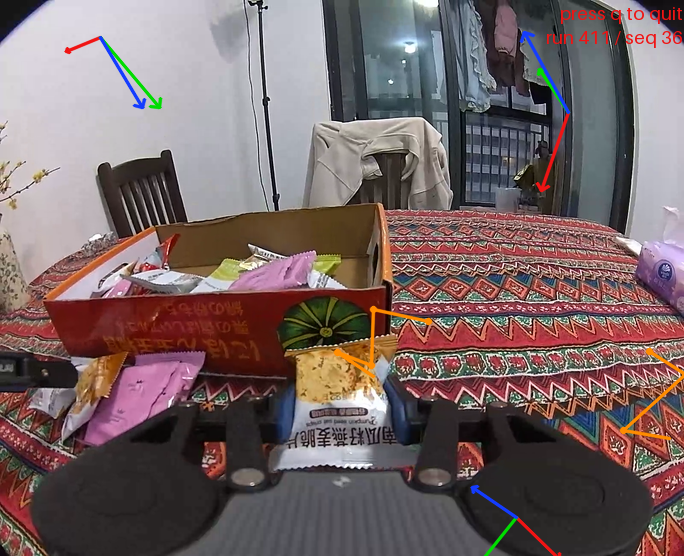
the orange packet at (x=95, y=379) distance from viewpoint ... 16.1 cm.
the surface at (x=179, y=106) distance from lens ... 106.4 cm.
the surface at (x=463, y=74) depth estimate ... 179.4 cm.
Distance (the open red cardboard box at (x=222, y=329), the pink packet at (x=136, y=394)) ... 7.6 cm.
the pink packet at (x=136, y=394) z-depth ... 17.3 cm.
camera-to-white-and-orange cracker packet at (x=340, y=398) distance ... 12.4 cm.
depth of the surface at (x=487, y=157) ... 318.6 cm.
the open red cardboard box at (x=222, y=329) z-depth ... 19.8 cm.
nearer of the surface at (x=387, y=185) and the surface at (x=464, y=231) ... The surface at (x=464, y=231).
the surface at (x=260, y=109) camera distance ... 144.4 cm.
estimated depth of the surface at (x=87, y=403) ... 14.7 cm.
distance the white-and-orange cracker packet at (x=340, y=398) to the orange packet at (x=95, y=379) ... 16.8 cm.
